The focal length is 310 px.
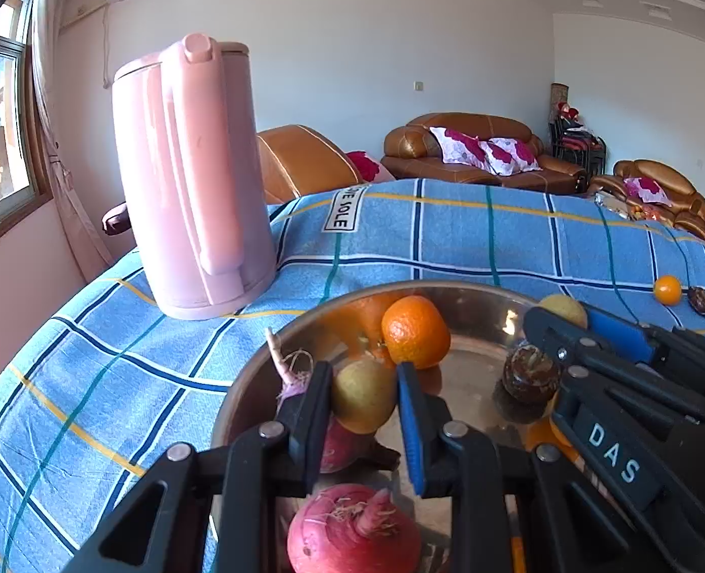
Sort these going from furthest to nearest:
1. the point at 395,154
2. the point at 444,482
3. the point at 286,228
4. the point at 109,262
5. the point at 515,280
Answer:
the point at 395,154, the point at 109,262, the point at 286,228, the point at 515,280, the point at 444,482

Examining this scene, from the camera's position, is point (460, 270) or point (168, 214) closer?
point (168, 214)

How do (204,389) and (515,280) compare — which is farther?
(515,280)

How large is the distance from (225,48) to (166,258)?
6.64 inches

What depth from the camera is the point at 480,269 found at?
280 millimetres

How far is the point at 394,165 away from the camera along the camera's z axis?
2.30 metres

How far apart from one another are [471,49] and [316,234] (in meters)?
3.32

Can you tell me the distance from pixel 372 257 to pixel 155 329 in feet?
0.70

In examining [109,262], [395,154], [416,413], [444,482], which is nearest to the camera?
[444,482]

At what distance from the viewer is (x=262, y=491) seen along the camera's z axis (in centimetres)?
5.3

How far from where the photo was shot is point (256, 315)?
0.25 m

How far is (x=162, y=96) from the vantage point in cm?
15.0

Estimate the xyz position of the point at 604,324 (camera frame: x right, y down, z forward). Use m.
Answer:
(0.124, 0.018, 0.114)

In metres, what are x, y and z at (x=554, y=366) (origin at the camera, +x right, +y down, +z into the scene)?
(0.123, 0.048, 0.154)

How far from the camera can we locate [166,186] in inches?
7.36

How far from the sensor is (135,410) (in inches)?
6.44

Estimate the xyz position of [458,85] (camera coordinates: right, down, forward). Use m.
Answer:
(1.020, -1.982, 2.439)

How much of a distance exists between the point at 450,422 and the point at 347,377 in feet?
0.14

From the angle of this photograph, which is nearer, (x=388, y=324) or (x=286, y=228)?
(x=388, y=324)

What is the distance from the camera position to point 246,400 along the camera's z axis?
141 millimetres

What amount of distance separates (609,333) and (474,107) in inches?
131.15

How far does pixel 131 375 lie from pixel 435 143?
96.28 inches

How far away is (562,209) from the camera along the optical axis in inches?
11.24
